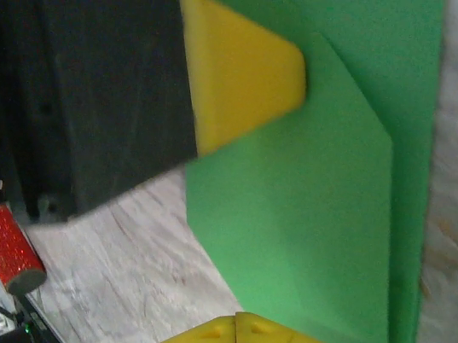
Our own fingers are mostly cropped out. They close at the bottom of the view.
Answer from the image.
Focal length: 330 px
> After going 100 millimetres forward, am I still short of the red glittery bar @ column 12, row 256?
Yes.
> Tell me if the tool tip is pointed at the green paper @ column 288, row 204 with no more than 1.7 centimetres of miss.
No.
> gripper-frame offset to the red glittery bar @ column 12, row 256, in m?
You'd move 0.23 metres left, 0.12 metres down and 0.22 metres forward.
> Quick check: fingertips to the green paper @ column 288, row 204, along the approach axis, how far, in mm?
34 millimetres more.
